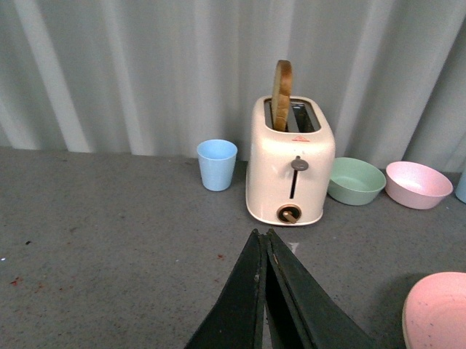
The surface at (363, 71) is 23 centimeters above the tabletop.
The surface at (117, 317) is 0 centimeters above the tabletop.
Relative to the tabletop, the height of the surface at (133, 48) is 25 centimeters.
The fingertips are 28 centimeters off the tabletop.
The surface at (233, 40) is 27 centimeters above the tabletop.
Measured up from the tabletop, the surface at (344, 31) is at 29 centimeters.
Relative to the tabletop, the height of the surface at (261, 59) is 24 centimeters.
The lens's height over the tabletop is 36 centimeters.
